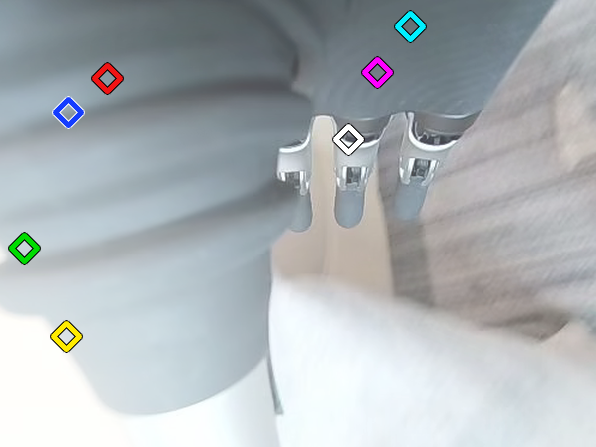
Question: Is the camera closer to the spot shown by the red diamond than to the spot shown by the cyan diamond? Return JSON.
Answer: {"answer": true}

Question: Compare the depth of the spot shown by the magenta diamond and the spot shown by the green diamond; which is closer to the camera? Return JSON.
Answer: {"answer": "spot shown by the green diamond"}

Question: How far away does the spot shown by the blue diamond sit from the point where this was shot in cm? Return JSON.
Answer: {"answer_cm": 4.2}

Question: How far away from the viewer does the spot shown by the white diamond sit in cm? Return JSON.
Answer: {"answer_cm": 14.2}

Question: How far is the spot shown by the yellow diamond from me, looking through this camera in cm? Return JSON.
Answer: {"answer_cm": 5.5}

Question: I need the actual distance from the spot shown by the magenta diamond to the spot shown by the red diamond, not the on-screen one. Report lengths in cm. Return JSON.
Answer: {"answer_cm": 5.0}

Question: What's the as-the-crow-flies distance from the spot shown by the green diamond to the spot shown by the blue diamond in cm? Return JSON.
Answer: {"answer_cm": 2.0}

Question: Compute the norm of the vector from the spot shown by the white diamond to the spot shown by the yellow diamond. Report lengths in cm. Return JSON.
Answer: {"answer_cm": 11.4}

